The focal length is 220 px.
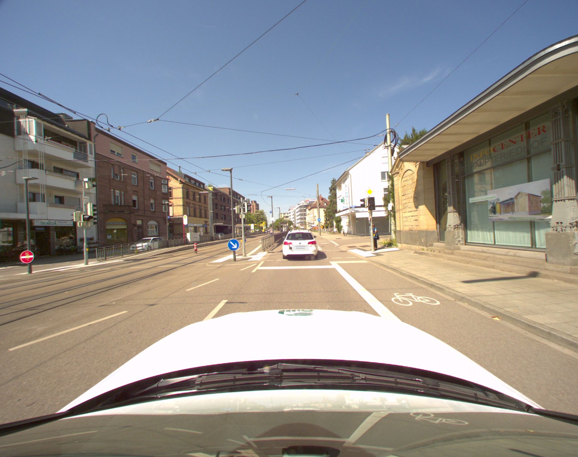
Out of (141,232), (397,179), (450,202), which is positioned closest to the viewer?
(450,202)

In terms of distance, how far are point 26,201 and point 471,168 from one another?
30521mm

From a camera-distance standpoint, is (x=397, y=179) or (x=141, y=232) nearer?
(x=397, y=179)

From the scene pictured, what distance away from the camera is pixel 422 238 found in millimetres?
10294

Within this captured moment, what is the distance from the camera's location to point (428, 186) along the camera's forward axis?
10.4 metres

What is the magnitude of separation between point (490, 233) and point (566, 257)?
2.52 m

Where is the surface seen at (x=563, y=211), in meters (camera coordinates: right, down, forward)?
(7.29, -0.41, 5.83)

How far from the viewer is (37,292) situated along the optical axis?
6.75 m

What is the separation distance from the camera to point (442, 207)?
8893 millimetres

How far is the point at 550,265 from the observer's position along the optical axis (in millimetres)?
5043

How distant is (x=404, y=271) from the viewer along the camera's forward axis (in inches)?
264

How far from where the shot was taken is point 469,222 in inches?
329

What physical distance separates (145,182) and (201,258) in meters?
27.6

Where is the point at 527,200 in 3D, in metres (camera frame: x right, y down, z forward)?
(6.09, -0.68, 5.61)

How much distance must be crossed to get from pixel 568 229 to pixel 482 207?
2.04 m

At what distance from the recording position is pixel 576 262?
15.6 feet

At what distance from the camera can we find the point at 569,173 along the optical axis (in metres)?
5.81

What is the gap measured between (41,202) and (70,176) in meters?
3.69

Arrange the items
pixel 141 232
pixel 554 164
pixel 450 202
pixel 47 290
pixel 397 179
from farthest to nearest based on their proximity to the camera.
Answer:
pixel 141 232, pixel 397 179, pixel 450 202, pixel 47 290, pixel 554 164

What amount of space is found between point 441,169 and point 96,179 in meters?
33.9

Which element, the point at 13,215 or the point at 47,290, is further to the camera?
the point at 13,215

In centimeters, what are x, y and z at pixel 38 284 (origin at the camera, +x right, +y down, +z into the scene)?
(-965, 213, 820)

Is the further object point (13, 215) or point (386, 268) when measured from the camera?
point (13, 215)
